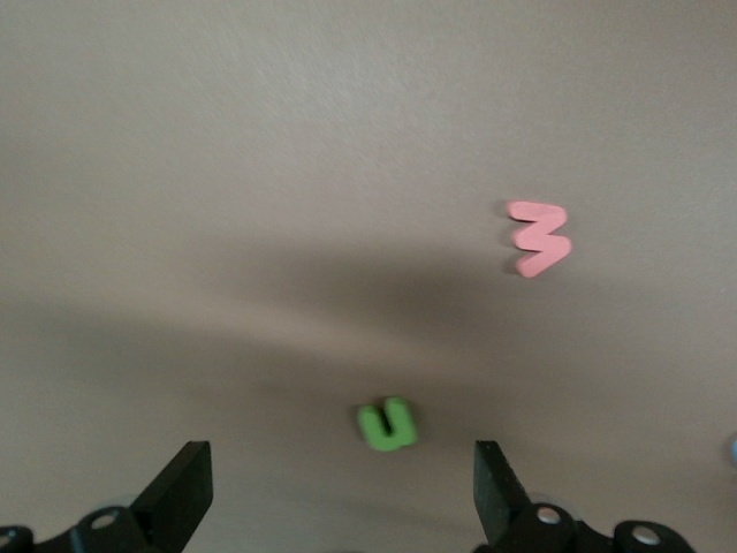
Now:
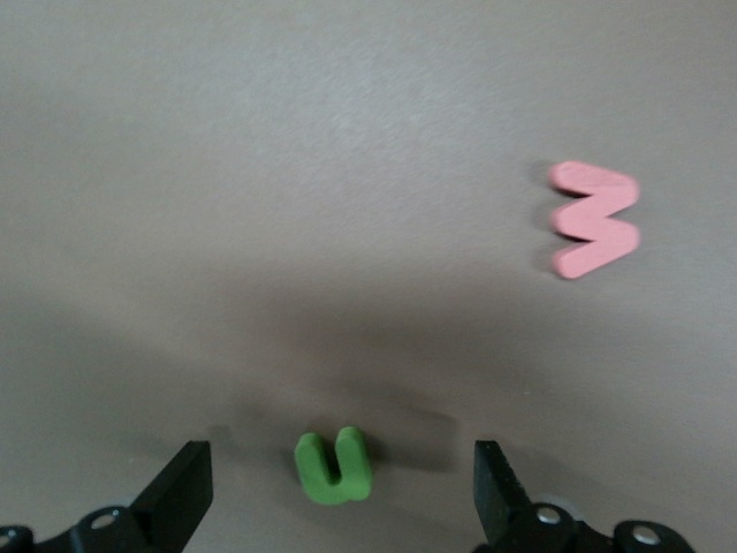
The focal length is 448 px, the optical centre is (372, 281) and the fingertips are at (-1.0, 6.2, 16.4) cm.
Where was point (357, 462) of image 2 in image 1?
[404, 420]
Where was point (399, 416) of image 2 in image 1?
[428, 384]
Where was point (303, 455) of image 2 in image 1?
[365, 420]
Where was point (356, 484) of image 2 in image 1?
[405, 434]
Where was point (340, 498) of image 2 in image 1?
[395, 445]
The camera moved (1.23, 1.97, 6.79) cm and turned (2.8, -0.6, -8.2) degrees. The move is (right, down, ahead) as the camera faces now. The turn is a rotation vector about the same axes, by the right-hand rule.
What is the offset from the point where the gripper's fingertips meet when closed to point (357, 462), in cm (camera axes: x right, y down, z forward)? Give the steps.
In image 1: (404, 420)
Lens distortion: small
Corrected for the turn = (404, 420) rotated by (-2.8, 0.6, 8.2) degrees = (387, 448)
Disparity in x = 387 - 357 = 30 px
Pixels from centre = 387 - 372 = 15 px
Depth = (focal length * move right - pixels from centre * move ahead) / disparity = (448 * 1.23 - 15 * 6.79) / 30 = (551.04 - 101.85) / 30 = 449.19 / 30 = 15.0 cm
Right of the camera = (x - centre x) * depth / focal length = (357 - 372) * 15.0 / 448 = -0.5 cm
Down from the camera = (y - centre y) * depth / focal length = (462 - 281) * 15.0 / 448 = 6.1 cm
Offset = (right, down, depth) - fingertips = (-0.5, 6.1, 15.0) - (-1.0, 6.2, 16.4) = (0.5, -0.1, -1.4) cm
Between the fingers? yes
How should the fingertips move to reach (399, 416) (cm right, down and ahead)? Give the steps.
In image 1: (428, 384)
Lens distortion: small
Corrected for the turn = (428, 384) rotated by (-2.8, 0.6, 8.2) degrees = (416, 415)
Disparity in x = 416 - 399 = 17 px
Pixels from centre = 416 - 372 = 44 px
Depth = (focal length * move right - pixels from centre * move ahead) / disparity = (448 * 1.23 - 44 * 6.79) / 17 = (551.04 - 298.76) / 17 = 252.28 / 17 = 14.8 cm
Right of the camera = (x - centre x) * depth / focal length = (399 - 372) * 14.8 / 448 = 0.9 cm
Down from the camera = (y - centre y) * depth / focal length = (416 - 281) * 14.8 / 448 = 4.5 cm
Offset = (right, down, depth) - fingertips = (0.9, 4.5, 14.8) - (-1.0, 6.2, 16.4) = (1.9, -1.7, -1.6) cm
Between the fingers? no
